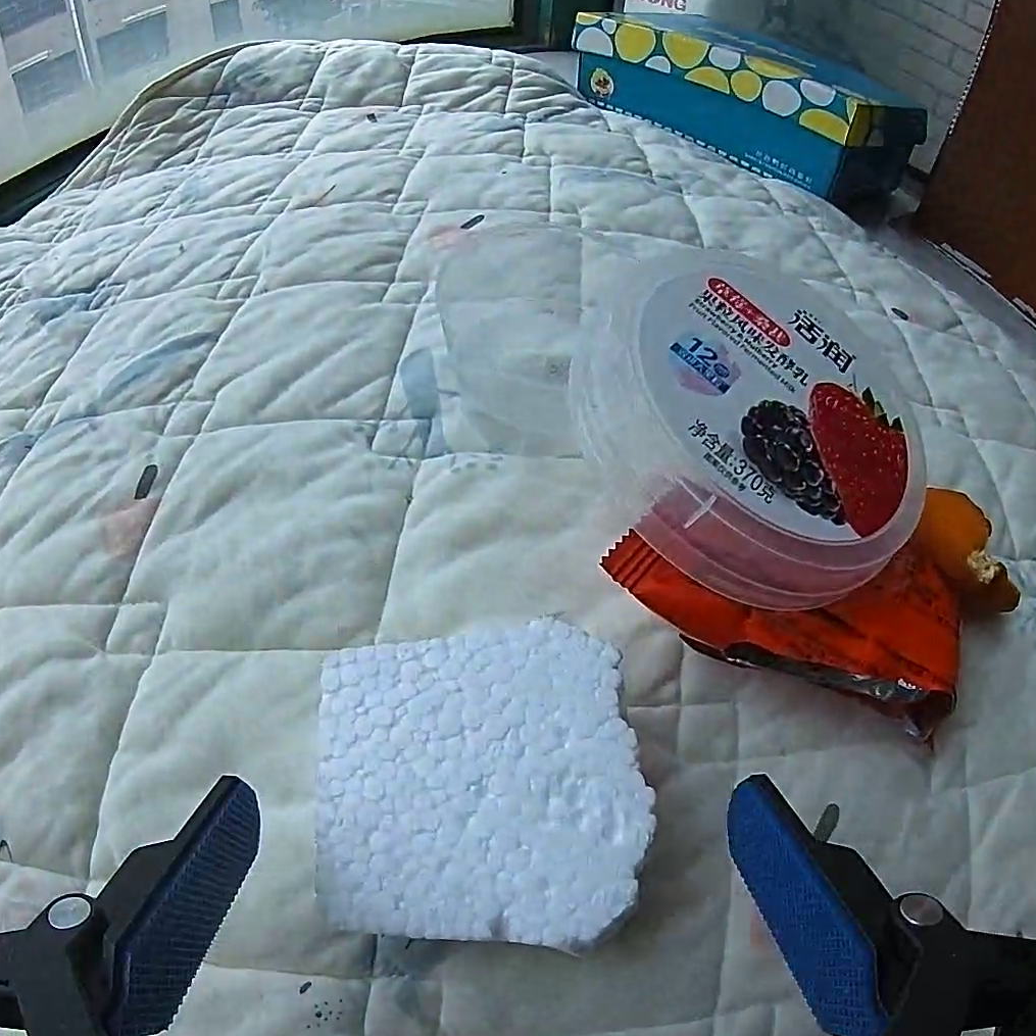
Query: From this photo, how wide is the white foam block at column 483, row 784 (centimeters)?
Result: about 6.2 cm
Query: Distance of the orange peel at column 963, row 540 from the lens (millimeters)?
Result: about 135 mm
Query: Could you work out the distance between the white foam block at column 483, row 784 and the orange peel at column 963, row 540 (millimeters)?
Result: about 142 mm
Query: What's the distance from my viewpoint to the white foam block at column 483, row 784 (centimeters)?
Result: about 11.3 cm
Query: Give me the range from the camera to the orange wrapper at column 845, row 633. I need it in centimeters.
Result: about 12.5 cm
